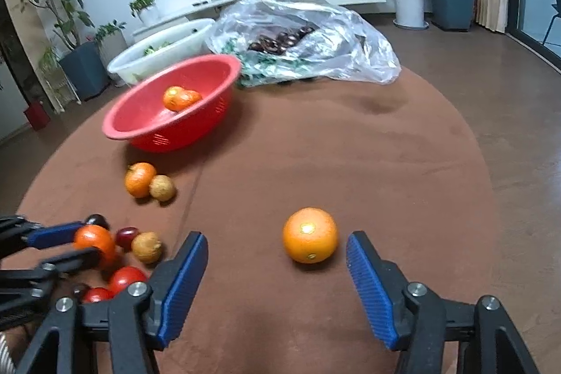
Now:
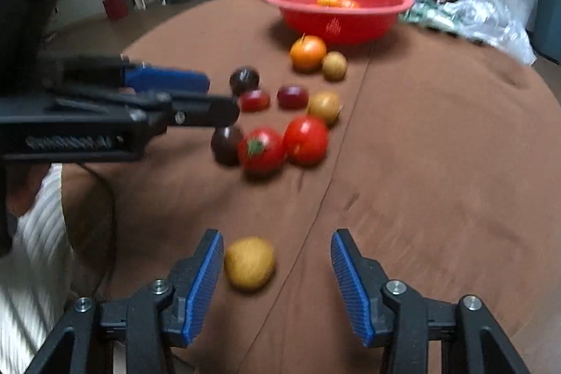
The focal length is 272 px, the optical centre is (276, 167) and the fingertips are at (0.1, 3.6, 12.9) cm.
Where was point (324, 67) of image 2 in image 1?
[152, 194]
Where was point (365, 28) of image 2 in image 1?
[191, 128]
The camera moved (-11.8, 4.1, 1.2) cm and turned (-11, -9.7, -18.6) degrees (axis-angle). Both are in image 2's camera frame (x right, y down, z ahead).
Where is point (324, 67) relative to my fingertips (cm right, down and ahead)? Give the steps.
Same point in image 1: (152, 194)
Lens distortion: too large to triangulate
Estimated depth ~ 24.3 cm
Right of the camera ~ 4.6 cm
Down from the camera ~ -9.4 cm
From the fingertips = (right, down, depth) - fingertips = (4.6, -9.4, 24.3) - (0.1, 3.6, 12.9) = (4.5, -13.0, 11.4) cm
Between the fingers? no
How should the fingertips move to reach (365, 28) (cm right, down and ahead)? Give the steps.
Same point in image 1: (191, 128)
Lens distortion: too large to triangulate
Estimated depth ~ 26.2 cm
Right of the camera ~ 9.9 cm
Down from the camera ~ -15.5 cm
From the fingertips = (right, down, depth) - fingertips = (9.9, -15.5, 26.2) - (0.1, 3.6, 12.9) = (9.8, -19.1, 13.3) cm
Between the fingers? no
